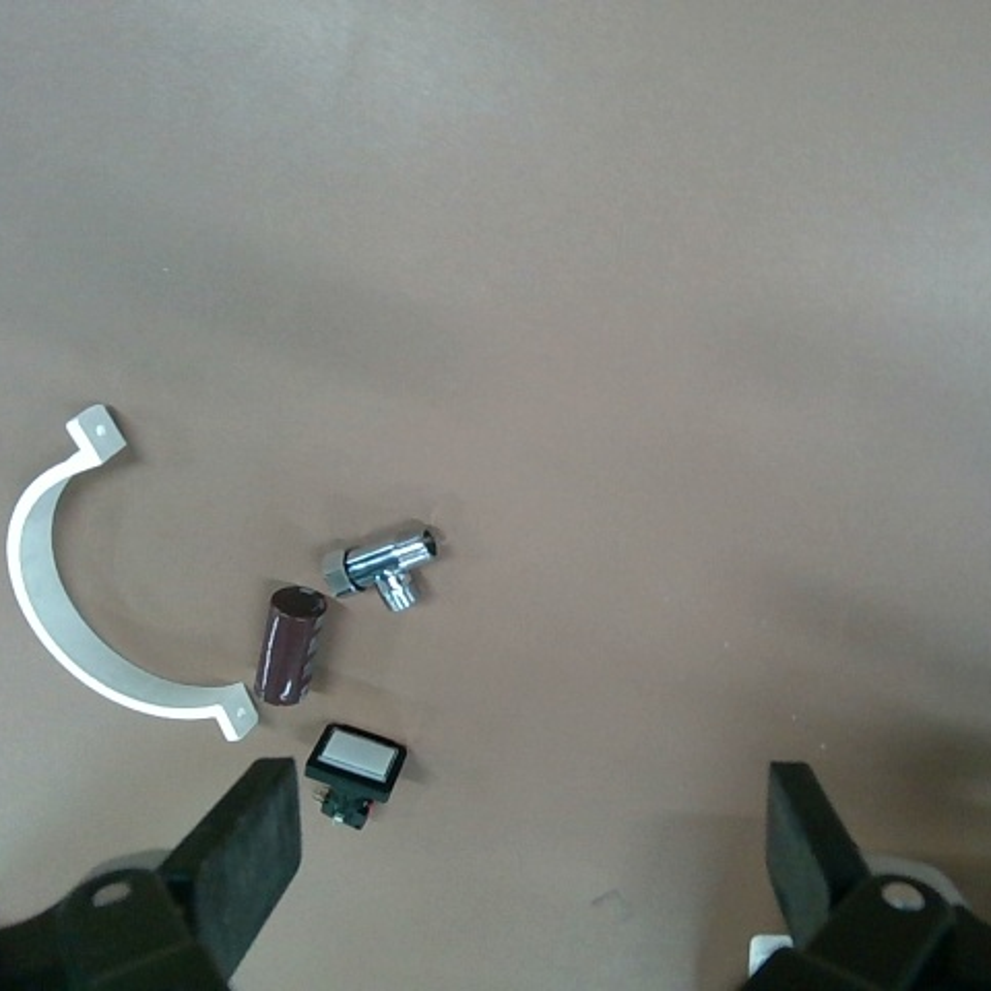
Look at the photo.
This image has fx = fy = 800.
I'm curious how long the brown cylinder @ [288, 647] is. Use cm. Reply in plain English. Around 6.7 centimetres long.
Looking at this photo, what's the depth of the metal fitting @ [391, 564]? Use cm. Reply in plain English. About 41.2 centimetres from the camera.
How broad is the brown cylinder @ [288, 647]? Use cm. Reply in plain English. I'd estimate 2.8 centimetres.
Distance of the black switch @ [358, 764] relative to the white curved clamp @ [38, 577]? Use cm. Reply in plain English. I'd say 20.7 centimetres.
